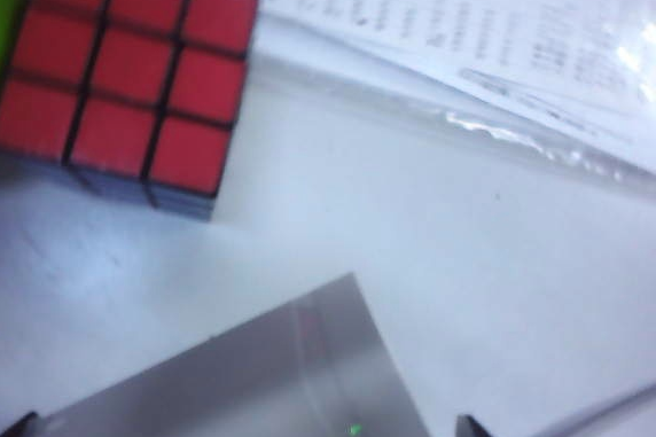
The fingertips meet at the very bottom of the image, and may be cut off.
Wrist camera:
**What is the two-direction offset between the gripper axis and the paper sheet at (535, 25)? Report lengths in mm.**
right 101 millimetres; up 44 millimetres

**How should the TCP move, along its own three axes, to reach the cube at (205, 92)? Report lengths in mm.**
left 15 millimetres; up 42 millimetres; forward 67 millimetres

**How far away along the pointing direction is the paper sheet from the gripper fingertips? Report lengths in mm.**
153 millimetres

